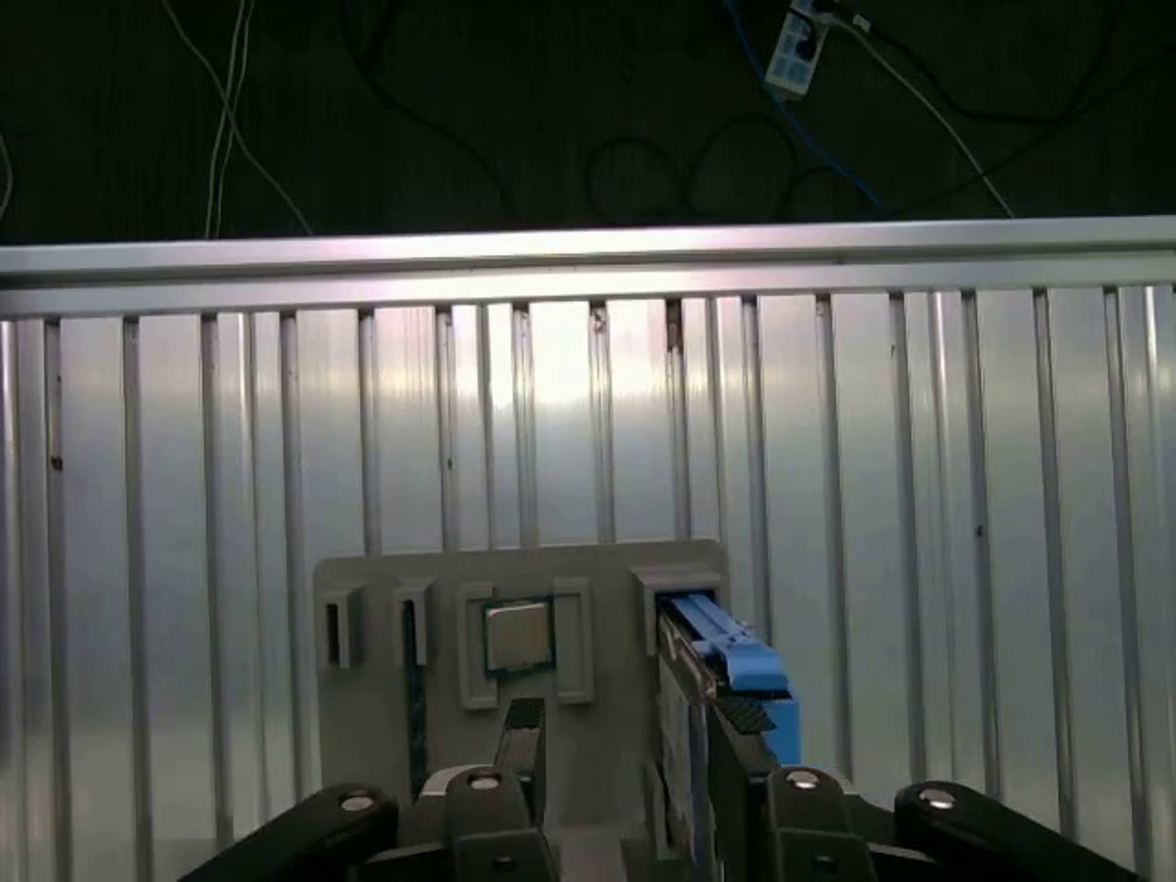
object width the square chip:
3.2 centimeters.
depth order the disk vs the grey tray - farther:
The grey tray.
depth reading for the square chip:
35.8 centimeters.
